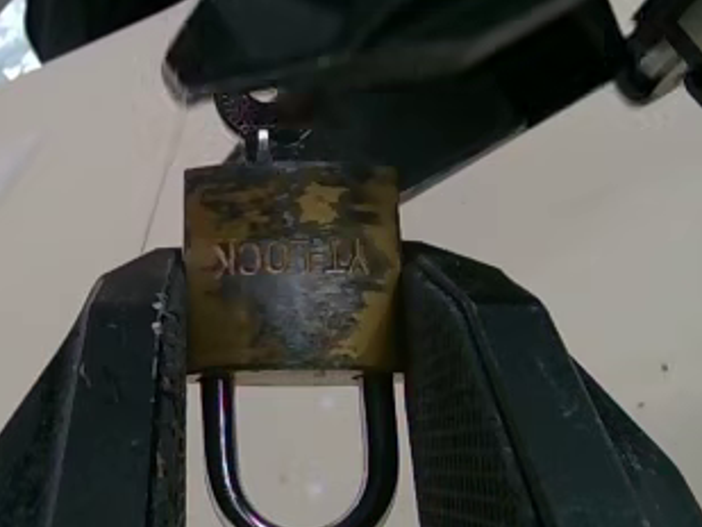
How far does pixel <428, 316> lie from the point of view of this shot? A rough figure will do. 4 inches
Compare pixel <566, 387> with pixel <14, 169>: which one is closer to the camera? pixel <566, 387>
Give me the depth of pixel <246, 257>. A rough figure will do. 4 inches
Is pixel <475, 121> set back farther from the camera than pixel <403, 350>? yes
If you stretched a string from pixel <566, 387> straight to pixel <403, 350>, how long would it be? A rough figure will do. 1 inch
